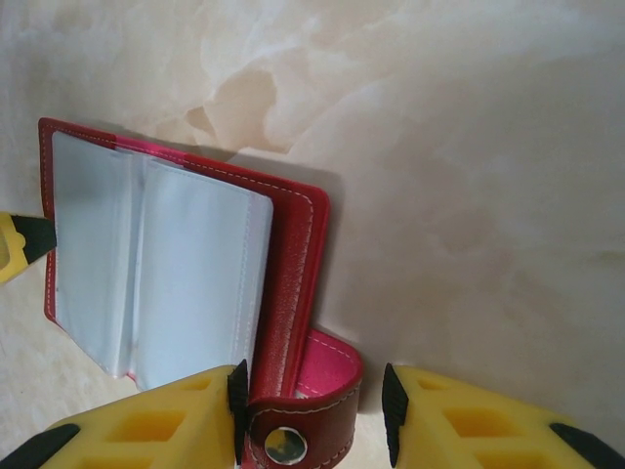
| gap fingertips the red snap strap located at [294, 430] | 0.012 m |
